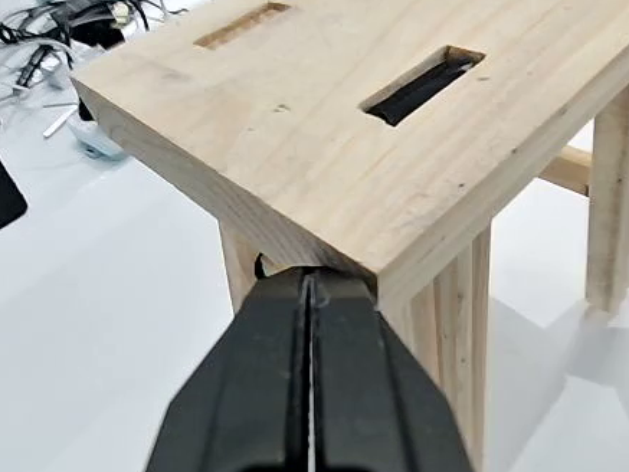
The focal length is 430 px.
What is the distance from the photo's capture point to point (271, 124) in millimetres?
127

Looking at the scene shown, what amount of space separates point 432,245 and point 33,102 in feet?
2.253

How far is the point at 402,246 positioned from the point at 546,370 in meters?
0.272

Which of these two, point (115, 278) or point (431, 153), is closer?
point (431, 153)

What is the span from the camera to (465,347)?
16.1 centimetres

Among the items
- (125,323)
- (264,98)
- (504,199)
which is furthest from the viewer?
(125,323)

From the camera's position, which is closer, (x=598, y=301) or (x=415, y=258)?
(x=415, y=258)

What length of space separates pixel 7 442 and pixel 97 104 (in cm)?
29.1

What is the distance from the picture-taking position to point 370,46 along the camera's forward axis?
0.146m

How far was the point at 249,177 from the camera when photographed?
113mm

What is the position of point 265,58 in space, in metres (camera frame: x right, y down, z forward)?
(-0.017, -0.061, 0.153)

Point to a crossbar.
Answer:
(570,167)

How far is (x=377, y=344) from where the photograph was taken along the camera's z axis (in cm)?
6.8

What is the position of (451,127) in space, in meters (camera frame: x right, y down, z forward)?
(0.035, -0.028, 0.114)

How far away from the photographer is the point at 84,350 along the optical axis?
0.355 meters

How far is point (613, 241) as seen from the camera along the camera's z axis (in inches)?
9.90

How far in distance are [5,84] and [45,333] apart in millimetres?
472

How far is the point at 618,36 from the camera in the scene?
5.07 inches
